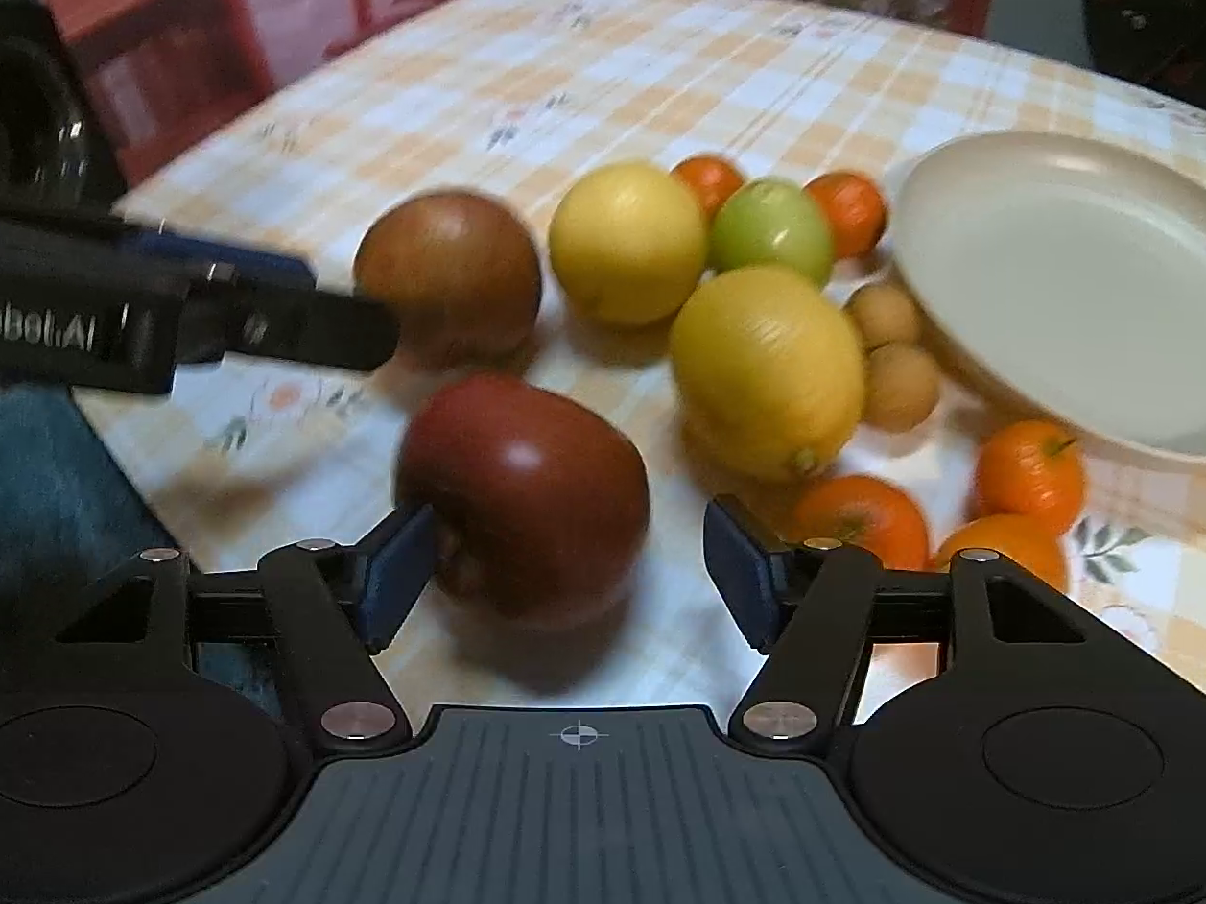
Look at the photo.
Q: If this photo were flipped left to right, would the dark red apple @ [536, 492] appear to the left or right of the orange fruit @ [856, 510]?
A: right
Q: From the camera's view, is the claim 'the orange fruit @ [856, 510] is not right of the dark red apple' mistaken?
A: yes
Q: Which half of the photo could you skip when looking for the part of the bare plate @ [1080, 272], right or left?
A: left
